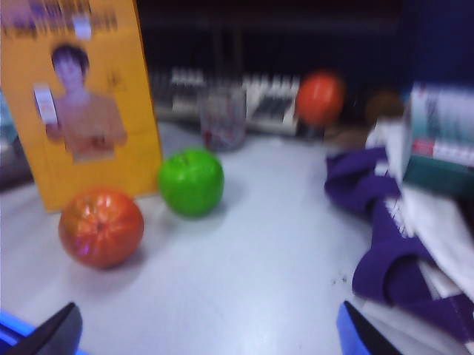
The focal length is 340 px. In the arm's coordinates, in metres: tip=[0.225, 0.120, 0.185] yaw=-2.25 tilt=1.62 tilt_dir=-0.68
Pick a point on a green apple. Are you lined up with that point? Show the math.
Green apple: at (189, 175)
Going straight down, the gripper lands: below the image
Error right in the image ≈ -0.056 m
Error up in the image ≈ 0.259 m
Image right, in the arm's axes = (cos(yaw), sin(yaw)) = (cos(-2.25), sin(-2.25)) = (-0.628, -0.778)
Image up, in the arm's axes = (-sin(yaw), cos(yaw)) = (0.778, -0.628)
Move = error right × image right + error up × image up = -0.056 × (-0.628, -0.778) + 0.259 × (0.778, -0.628) = (0.237, -0.119) m
Goal = tip + move = (0.225, 0.120) + (0.237, -0.119) = (0.462, 0.001) m
Length of the move = √(0.237² + (-0.119)²) = 0.265 m
Lined up (within 0.02 m)? 0.265 ≥ 0.02, so no
